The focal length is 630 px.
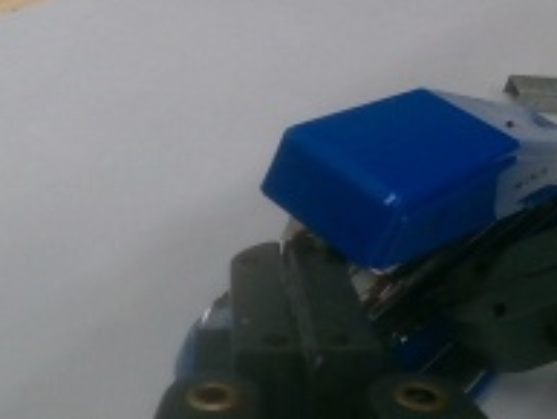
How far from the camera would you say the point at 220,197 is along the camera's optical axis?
0.19 meters

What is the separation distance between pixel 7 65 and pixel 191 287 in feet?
0.41

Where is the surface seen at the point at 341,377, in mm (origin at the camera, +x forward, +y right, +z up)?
(62, 6, -17)

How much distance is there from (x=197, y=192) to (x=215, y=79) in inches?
2.45

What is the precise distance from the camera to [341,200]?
0.293ft

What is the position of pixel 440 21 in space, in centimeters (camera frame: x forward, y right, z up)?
(28.8, 6.9, 8.1)

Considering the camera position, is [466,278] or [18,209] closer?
[466,278]

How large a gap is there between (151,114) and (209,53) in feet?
0.15

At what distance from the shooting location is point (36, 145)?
0.20 metres

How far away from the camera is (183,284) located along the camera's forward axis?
16.6 centimetres

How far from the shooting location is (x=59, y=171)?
19.1 cm

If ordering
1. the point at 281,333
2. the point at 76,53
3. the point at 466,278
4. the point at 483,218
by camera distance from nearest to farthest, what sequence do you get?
the point at 281,333 → the point at 483,218 → the point at 466,278 → the point at 76,53

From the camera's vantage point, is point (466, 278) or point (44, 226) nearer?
point (466, 278)

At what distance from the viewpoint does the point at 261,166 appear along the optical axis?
205 millimetres

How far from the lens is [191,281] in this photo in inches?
6.58

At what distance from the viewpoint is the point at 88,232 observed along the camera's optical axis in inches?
6.88

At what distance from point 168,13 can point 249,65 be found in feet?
0.16

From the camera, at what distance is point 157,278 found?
6.54 inches

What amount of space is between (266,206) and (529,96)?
0.376 ft

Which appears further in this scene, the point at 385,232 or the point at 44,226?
the point at 44,226

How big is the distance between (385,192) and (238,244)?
97 millimetres

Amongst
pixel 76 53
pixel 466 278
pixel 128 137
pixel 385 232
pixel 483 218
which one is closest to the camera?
pixel 385 232

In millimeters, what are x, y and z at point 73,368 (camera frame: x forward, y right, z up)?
(143, -49, -38)
